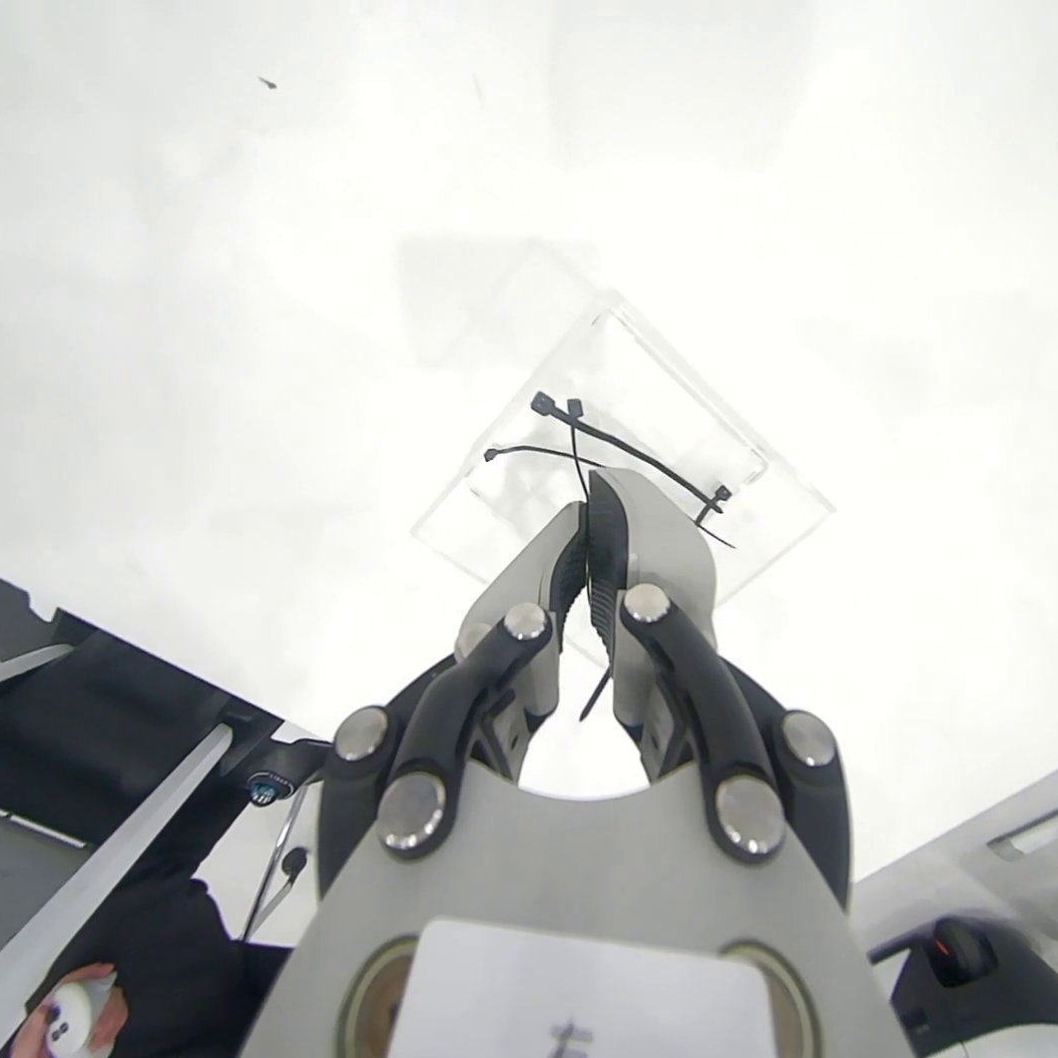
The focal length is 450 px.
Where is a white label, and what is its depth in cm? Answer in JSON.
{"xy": [569, 986], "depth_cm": 4.3}
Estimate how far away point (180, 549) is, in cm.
19.0
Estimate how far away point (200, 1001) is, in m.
0.588
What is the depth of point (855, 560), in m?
0.189
